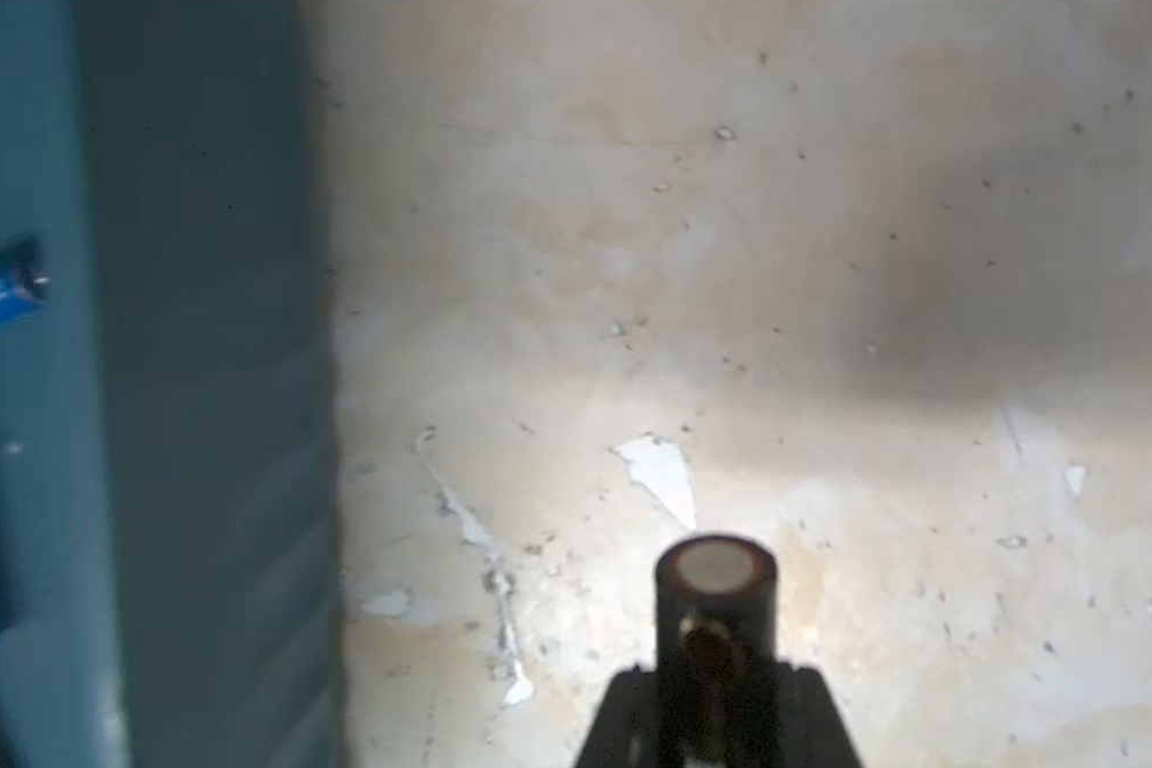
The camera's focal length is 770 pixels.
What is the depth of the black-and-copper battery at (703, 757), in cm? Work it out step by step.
True span ~ 1.1 cm
Edge pixels: (657, 757), (773, 757)
Apparent span = 773 - 657 = 116 px
Depth = focal length * true span / apparent span = 770 * 1.1 / 116 = 7.3 cm
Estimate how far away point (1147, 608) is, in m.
0.146
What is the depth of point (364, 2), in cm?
14.8
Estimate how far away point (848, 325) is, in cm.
14.6
